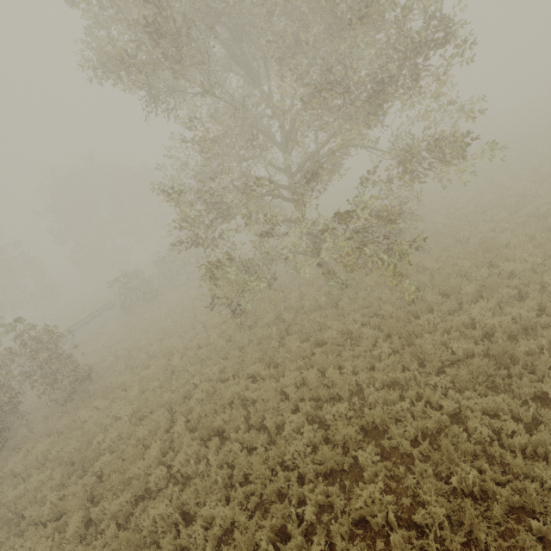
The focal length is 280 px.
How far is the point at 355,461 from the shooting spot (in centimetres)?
618

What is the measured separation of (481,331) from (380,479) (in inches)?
195

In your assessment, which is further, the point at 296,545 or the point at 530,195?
the point at 530,195

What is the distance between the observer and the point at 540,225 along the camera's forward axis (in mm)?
10414

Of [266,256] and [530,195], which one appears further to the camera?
[530,195]

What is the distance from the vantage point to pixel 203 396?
9273mm

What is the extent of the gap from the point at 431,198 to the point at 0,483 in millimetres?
24712

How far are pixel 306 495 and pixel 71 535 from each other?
626 cm

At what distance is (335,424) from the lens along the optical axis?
6672mm

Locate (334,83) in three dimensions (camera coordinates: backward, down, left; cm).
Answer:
(-743, -517, -159)

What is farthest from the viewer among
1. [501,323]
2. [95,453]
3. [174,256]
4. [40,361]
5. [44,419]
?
[174,256]

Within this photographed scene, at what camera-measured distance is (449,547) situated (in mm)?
4426

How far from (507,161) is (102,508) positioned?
27.5m

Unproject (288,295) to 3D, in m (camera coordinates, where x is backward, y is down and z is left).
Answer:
(-13.02, 0.96, -0.63)

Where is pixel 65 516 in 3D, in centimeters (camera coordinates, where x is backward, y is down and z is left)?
(-749, 656, 570)

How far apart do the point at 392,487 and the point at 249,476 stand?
328 centimetres

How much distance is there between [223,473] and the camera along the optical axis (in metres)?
6.93

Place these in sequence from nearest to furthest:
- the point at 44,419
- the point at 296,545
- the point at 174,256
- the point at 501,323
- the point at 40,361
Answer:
1. the point at 296,545
2. the point at 501,323
3. the point at 40,361
4. the point at 44,419
5. the point at 174,256

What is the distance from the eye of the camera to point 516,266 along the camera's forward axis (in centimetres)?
916

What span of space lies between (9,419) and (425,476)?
640 inches

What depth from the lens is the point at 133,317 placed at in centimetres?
1986

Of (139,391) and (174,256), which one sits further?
(174,256)

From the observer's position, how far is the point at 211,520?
6109 millimetres
